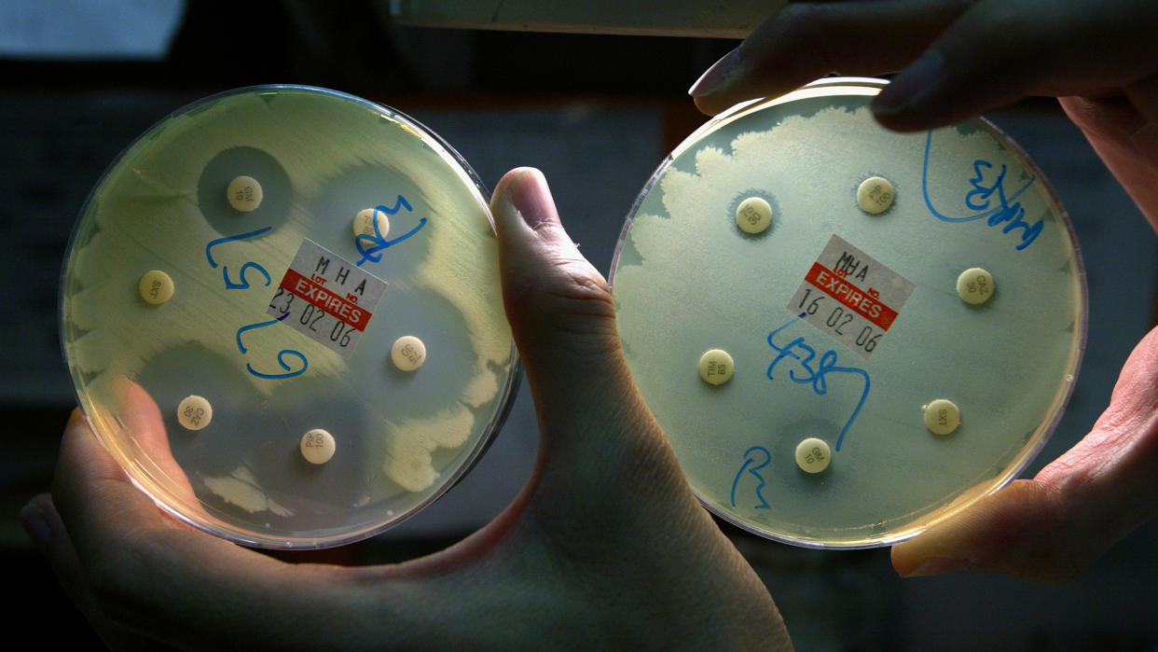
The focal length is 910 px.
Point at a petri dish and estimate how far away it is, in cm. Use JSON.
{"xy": [847, 314], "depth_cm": 17.1}
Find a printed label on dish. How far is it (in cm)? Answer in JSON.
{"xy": [850, 296], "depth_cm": 17.1}
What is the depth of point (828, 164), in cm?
17.3
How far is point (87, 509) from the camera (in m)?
0.161
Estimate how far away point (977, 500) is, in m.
0.174
